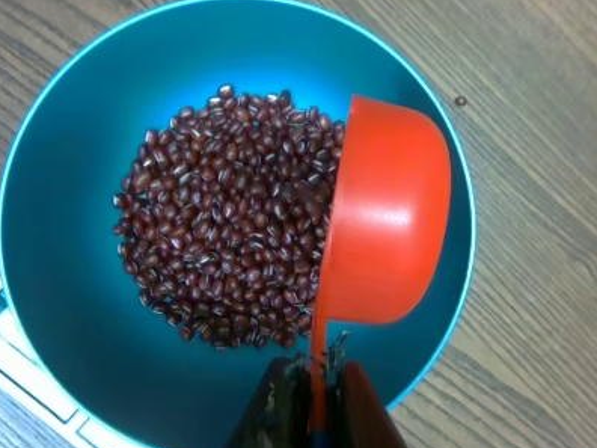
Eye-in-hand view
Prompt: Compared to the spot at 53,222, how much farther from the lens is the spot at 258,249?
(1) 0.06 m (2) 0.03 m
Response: 2

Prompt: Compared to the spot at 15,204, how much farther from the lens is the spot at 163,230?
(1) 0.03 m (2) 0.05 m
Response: 2

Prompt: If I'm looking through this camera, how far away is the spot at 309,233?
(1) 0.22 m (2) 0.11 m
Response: 1

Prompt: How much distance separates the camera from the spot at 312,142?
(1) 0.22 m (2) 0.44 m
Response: 1

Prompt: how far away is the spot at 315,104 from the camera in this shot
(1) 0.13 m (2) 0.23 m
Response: 2

